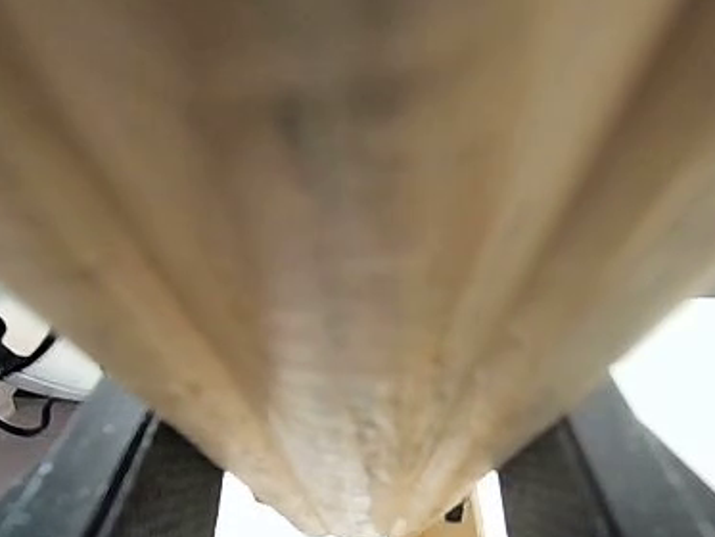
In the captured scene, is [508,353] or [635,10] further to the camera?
[508,353]

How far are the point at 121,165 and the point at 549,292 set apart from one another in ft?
0.121

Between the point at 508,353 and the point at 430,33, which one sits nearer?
the point at 430,33

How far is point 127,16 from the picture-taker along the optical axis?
0.125 ft

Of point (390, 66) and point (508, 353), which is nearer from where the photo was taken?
point (390, 66)

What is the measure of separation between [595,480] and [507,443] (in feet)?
0.049

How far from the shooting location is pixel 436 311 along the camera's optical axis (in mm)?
52

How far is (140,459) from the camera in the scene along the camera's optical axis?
63mm

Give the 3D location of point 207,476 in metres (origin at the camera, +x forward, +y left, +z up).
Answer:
(0.080, 0.021, -0.029)

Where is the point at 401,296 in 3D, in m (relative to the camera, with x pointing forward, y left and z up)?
(0.050, -0.004, -0.002)

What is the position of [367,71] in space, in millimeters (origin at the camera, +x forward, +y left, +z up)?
(38, -1, 13)

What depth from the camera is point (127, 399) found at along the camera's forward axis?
7.0 centimetres

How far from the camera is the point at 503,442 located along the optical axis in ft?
0.236

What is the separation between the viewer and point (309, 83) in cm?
3.9

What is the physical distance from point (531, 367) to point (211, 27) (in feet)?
0.143

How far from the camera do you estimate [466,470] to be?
3.08 inches

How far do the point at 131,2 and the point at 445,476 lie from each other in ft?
0.217

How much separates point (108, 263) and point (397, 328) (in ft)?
0.084

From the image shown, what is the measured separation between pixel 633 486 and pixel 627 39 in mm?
43

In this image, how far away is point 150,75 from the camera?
4.0cm

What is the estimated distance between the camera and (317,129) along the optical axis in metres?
0.041
